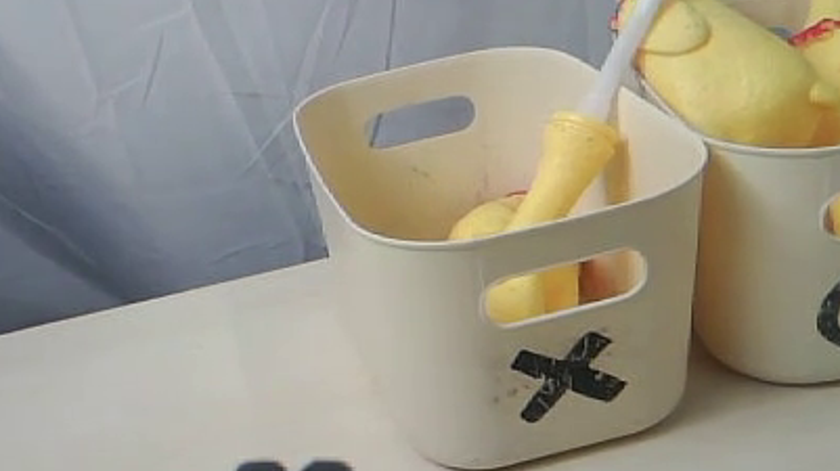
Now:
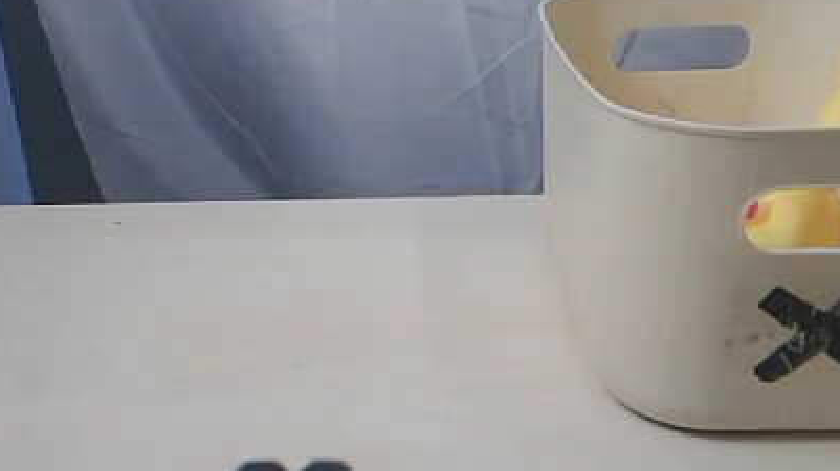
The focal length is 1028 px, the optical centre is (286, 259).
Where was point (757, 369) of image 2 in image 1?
[522, 414]
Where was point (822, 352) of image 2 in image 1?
[568, 390]
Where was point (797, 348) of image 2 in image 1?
[548, 392]
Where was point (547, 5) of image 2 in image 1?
[297, 114]
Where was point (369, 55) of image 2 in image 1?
[156, 148]
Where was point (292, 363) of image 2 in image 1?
out of view
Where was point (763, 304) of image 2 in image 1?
[514, 365]
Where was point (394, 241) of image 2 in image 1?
[213, 335]
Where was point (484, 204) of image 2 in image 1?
[286, 278]
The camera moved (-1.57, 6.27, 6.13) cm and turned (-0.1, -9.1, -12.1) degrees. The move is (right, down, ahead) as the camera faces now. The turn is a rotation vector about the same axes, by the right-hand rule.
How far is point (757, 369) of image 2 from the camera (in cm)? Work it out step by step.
Match in image 1: (522, 414)
Lens distortion: small
With the camera's turn undone = (522, 414) rotated by (0.1, 9.1, 12.1) degrees = (660, 486)
Disparity in y = 486 − 369 = 117 px
Pixels from centre = 486 − 259 = 227 px
Depth = (focal length × move down − pixels from centre × move ahead) / disparity = (1028 × 6.27 − 227 × 6.13) / 117 = (6445.56 − 1391.51) / 117 = 5054.05 / 117 = 43.2 cm
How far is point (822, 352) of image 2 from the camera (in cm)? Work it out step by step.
Match in image 1: (568, 390)
Lens distortion: small
With the camera's turn undone = (568, 390) rotated by (0.1, 9.1, 12.1) degrees = (715, 473)
Disparity in y = 473 − 352 = 121 px
Pixels from centre = 473 − 259 = 214 px
Depth = (focal length × move down − pixels from centre × move ahead) / disparity = (1028 × 6.27 − 214 × 6.13) / 121 = (6445.56 − 1311.82) / 121 = 5133.74 / 121 = 42.4 cm
